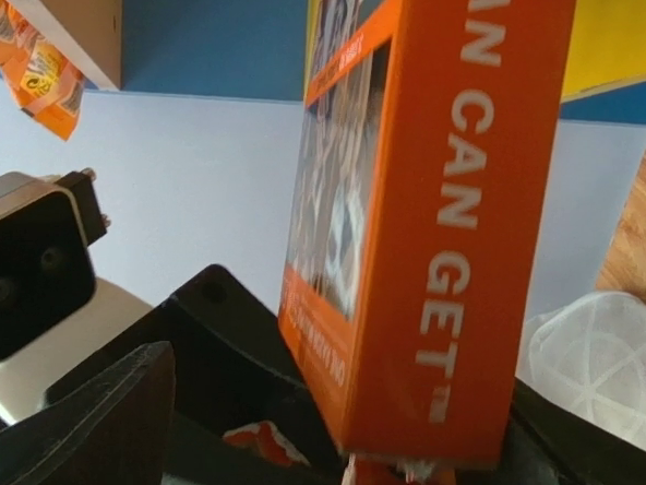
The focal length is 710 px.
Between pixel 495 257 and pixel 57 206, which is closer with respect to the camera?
pixel 495 257

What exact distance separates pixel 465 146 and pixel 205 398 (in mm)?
137

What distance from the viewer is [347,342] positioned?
0.331 feet

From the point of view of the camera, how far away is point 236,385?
202mm

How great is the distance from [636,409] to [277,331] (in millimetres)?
382

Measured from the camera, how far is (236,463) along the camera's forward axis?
0.170m

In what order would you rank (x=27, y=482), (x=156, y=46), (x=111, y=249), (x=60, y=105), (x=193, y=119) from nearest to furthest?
(x=27, y=482) < (x=60, y=105) < (x=156, y=46) < (x=193, y=119) < (x=111, y=249)

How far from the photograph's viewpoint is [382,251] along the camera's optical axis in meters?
0.095

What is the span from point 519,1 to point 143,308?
169mm

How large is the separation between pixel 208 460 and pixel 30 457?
0.303ft

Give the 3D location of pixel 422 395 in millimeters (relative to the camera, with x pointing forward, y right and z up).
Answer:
(97, 14, -21)

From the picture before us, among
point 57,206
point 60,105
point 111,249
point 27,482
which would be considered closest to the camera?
point 27,482

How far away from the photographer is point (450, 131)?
3.68 inches

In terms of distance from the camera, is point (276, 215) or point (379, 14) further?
point (276, 215)

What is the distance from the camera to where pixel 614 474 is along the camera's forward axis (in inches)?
2.99

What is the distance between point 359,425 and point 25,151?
52.9 cm

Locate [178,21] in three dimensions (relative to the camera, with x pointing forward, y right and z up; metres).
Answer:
(0.447, -0.092, 0.139)

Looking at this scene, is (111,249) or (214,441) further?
(111,249)

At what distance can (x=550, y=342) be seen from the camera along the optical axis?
22.62 inches

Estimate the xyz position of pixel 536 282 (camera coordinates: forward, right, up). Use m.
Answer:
(0.658, 0.198, -0.038)

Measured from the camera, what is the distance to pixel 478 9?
3.62 inches

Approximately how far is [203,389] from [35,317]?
5.5cm

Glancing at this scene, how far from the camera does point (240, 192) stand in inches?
23.59
